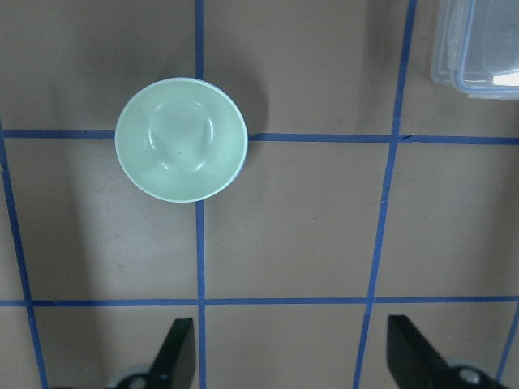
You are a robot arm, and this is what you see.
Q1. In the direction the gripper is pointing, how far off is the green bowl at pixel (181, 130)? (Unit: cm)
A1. Roughly 30.2cm ahead of the tips.

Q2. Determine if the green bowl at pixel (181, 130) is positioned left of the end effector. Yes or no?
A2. Yes.

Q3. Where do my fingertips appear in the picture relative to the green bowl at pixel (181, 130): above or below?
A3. The fingertips appear below the green bowl at pixel (181, 130) in the picture.

